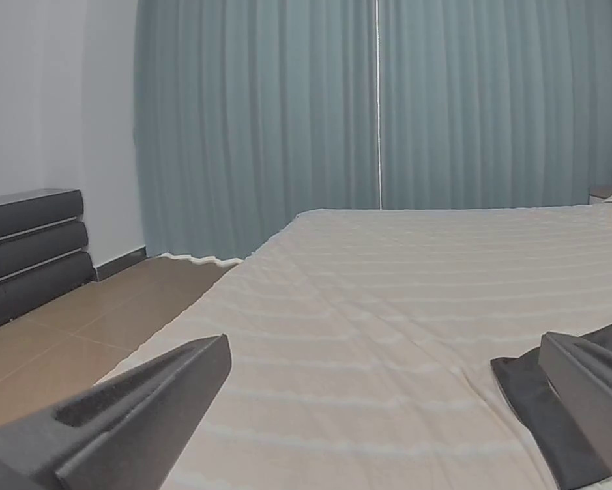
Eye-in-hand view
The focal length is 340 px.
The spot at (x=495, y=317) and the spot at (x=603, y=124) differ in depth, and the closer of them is the spot at (x=495, y=317).
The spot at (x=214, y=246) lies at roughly 2.27 metres from the camera.
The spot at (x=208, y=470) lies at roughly 0.35 metres from the camera.
